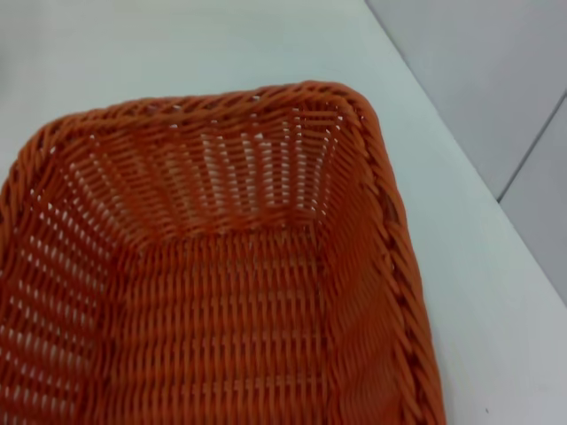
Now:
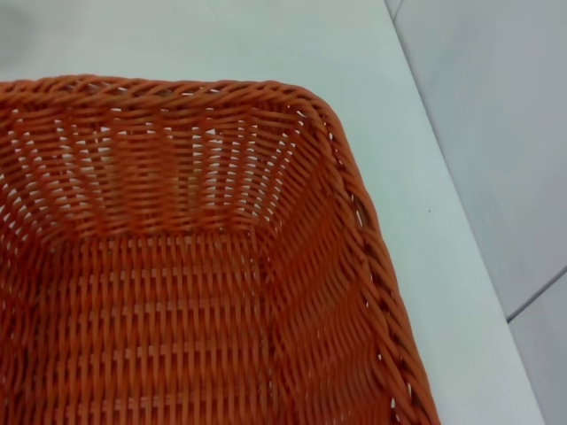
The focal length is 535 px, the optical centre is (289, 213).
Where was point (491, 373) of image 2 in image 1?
[493, 250]
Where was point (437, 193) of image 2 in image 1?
[412, 107]
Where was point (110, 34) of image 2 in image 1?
[77, 44]
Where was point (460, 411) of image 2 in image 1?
[472, 288]
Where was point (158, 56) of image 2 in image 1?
[125, 51]
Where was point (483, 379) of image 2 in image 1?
[486, 257]
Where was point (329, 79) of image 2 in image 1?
[287, 28]
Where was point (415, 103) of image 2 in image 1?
[374, 28]
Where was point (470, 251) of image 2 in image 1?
[453, 150]
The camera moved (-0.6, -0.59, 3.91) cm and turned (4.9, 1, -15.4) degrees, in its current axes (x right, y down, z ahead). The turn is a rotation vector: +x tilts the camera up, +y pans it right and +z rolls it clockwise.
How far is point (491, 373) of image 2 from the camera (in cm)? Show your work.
In image 1: (493, 250)
Lens distortion: small
Corrected for the turn = (493, 250) rotated by (-4.9, -1, 15.4) degrees = (462, 348)
Shift in x = 462 − 491 = -29 px
Pixels from centre = 462 − 289 = 173 px
Depth = (focal length × move right − pixels from centre × move ahead) ÷ shift = (535 × (-0.6) − 173 × 3.91) ÷ (-29) = (-321 − 676.43) ÷ (-29) = -997.43 ÷ (-29) = 34.4 cm
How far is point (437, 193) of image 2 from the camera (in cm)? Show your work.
In image 1: (412, 107)
Lens distortion: small
Corrected for the turn = (412, 107) rotated by (-4.9, -1, 15.4) degrees = (418, 188)
Shift in x = 418 − 437 = -19 px
Pixels from centre = 418 − 289 = 129 px
Depth = (focal length × move right − pixels from centre × move ahead) ÷ shift = (535 × (-0.6) − 129 × 3.91) ÷ (-19) = (-321 − 504.39) ÷ (-19) = -825.39 ÷ (-19) = 43.4 cm
